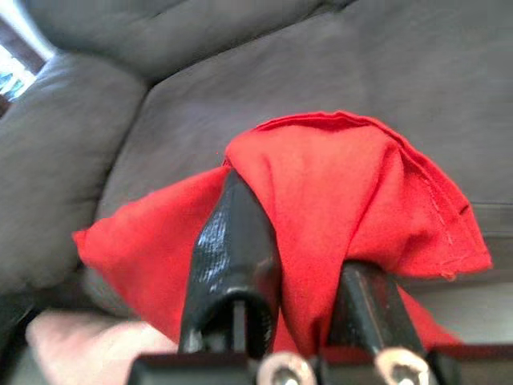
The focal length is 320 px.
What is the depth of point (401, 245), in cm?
6.1
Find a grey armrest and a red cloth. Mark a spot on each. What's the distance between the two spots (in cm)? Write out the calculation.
Grey armrest: pixel (62, 132), depth ≈ 58.3 cm
Red cloth: pixel (342, 186), depth ≈ 6.3 cm
Difference across the image ≈ 38.1 cm
Depth difference = 58.3 - 6.3 = 52.0 cm
Straight-line distance = √(difference across the image² + depth difference²) = √(38.1² + 52.0²) = 64.5 cm
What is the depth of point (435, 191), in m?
0.08
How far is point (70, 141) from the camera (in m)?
0.57
